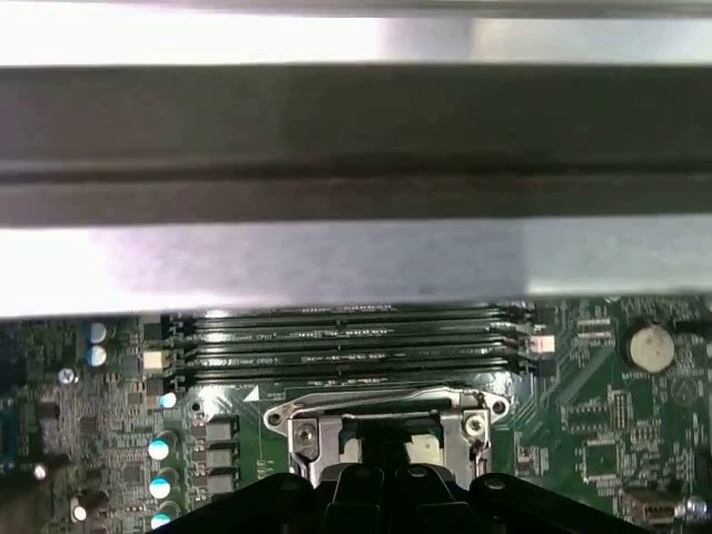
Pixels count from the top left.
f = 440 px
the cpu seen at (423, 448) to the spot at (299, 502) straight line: 9 centimetres.
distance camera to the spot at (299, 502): 10 centimetres.
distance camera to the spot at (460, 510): 9 centimetres.
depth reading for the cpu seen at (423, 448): 18 centimetres.
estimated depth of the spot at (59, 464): 17 centimetres.
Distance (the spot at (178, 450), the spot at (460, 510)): 13 centimetres.
